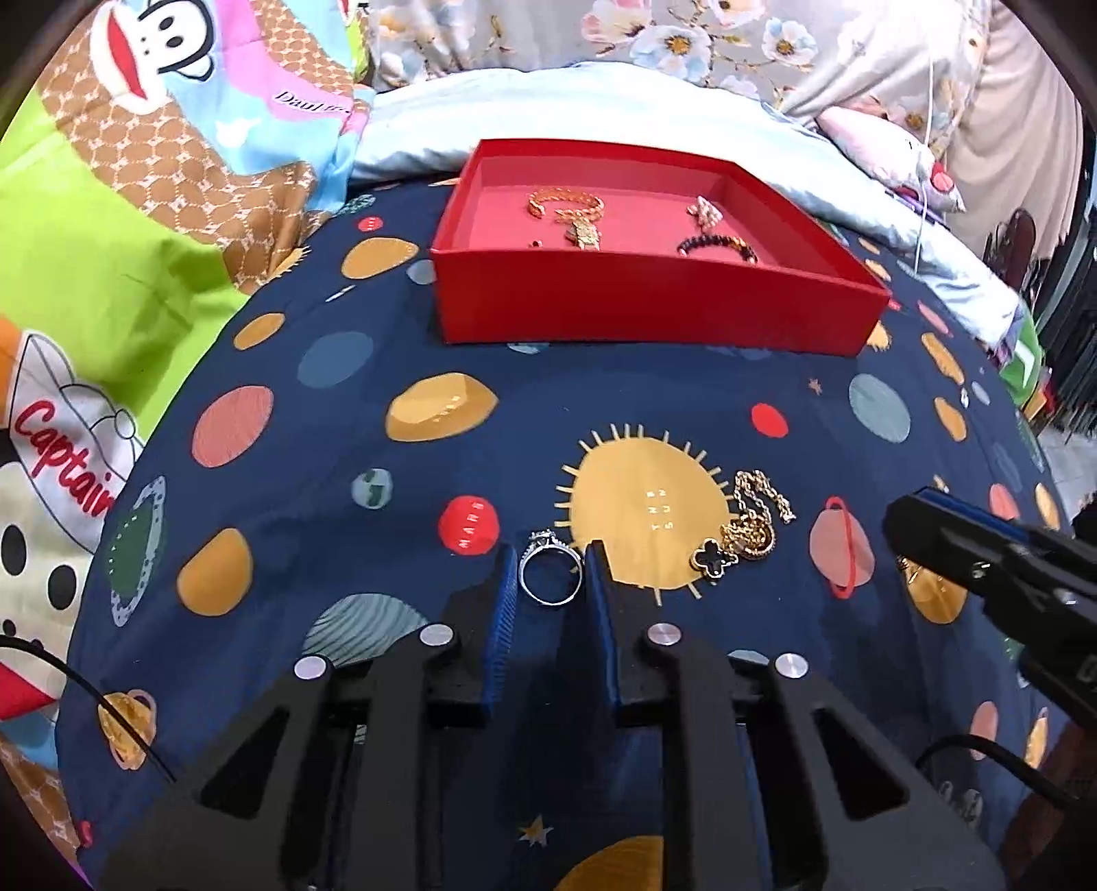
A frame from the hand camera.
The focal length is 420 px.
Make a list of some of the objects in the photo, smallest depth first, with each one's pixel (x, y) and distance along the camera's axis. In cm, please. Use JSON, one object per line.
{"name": "gold chain bracelet", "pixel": [750, 534], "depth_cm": 13.9}
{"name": "red box", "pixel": [504, 273], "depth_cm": 16.0}
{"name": "black bead bracelet", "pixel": [746, 251], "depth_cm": 26.5}
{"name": "gold bracelet", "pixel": [592, 212], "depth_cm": 28.0}
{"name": "light blue blanket", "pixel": [433, 126], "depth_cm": 37.3}

